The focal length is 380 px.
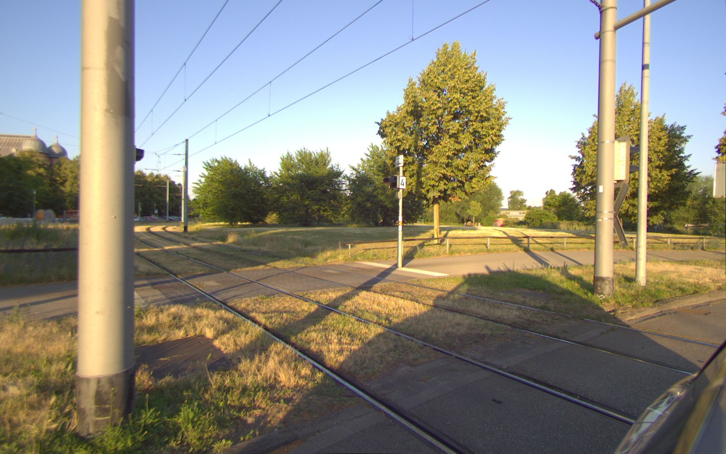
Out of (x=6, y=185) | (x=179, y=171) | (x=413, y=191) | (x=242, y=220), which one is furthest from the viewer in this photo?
(x=6, y=185)

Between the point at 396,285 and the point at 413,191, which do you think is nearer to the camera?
the point at 396,285

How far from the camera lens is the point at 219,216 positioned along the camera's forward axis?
4521 centimetres

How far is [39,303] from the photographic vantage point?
6.44 meters

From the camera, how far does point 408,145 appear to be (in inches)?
675

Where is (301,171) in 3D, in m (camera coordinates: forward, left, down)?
(47.05, 7.08, -6.14)

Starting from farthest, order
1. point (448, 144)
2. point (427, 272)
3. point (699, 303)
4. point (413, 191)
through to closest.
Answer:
point (413, 191) > point (448, 144) > point (427, 272) > point (699, 303)

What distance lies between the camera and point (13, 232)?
16.6m

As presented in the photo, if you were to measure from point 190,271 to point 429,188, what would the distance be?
1194 centimetres

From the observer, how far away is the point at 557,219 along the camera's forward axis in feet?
218

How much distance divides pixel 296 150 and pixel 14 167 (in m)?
60.9

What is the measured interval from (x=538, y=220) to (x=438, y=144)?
67.7 m

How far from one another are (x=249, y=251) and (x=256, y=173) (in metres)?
28.4

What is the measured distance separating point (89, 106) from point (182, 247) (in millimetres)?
18502

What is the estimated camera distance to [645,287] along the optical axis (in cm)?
819

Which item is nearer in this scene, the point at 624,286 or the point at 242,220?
the point at 624,286

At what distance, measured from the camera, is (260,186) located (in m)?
49.4

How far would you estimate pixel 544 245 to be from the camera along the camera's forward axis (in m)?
19.7

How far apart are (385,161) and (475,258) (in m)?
8.04

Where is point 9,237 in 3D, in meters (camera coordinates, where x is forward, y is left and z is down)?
(16.33, 15.17, 0.61)

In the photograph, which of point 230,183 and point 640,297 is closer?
point 640,297

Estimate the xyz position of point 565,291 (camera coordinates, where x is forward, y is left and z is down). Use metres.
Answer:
(8.10, -4.47, 1.42)

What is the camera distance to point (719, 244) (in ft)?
67.2
